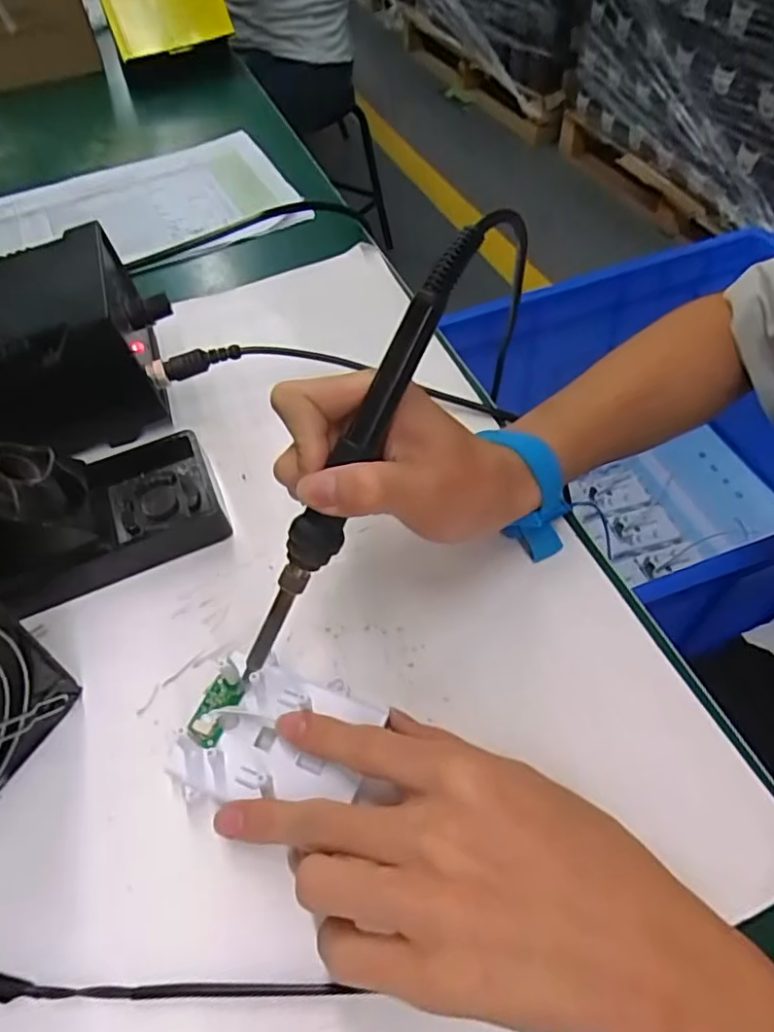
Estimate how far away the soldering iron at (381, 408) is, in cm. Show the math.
Edges: (501, 210), (250, 676)
Real size across the line of sight ≈ 21.4 cm
Size in the image = sqrt((501 - 250)^2 + (676 - 210)^2) = 529 px
Focal length ≈ 610 px
Distance = focal length * real size / size in the image = 610 * 21.4 / 529 = 24.7 cm
